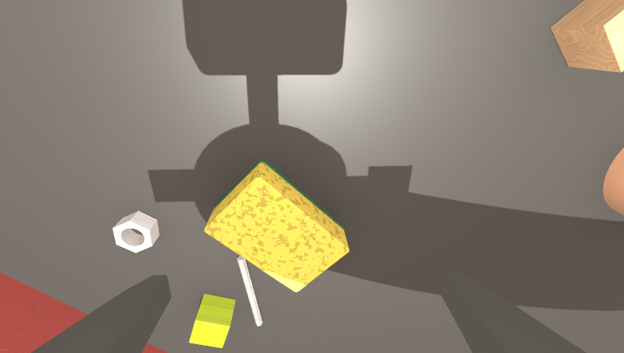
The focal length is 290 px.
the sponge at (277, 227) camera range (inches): 7.6
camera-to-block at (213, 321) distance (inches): 9.4
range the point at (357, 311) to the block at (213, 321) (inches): 5.3
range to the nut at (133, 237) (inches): 8.8
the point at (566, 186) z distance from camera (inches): 9.2
